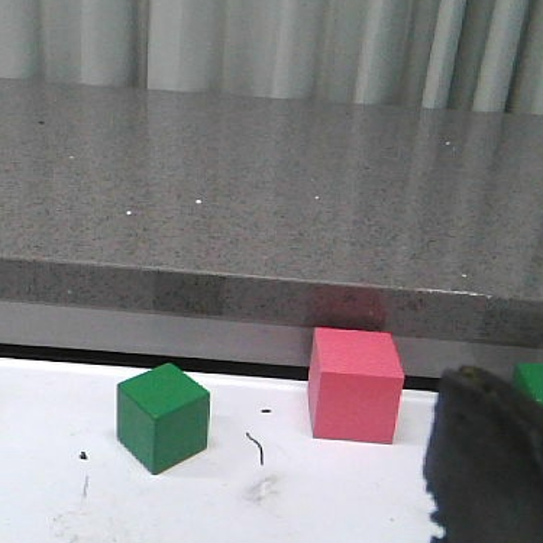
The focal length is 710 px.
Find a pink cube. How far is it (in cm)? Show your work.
Position in the image: (356, 371)
Opposite edges: (351, 438), (360, 330)
Span in pixels = sqrt((360 - 351)**2 + (438 - 330)**2) = 108 px
True span ~ 8.1 cm
Distance from the camera = focal length * true span / span in pixels = 710 * 8.1 / 108 = 53.2 cm
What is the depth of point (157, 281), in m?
0.57
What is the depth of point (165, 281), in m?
0.57
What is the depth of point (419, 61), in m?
1.13
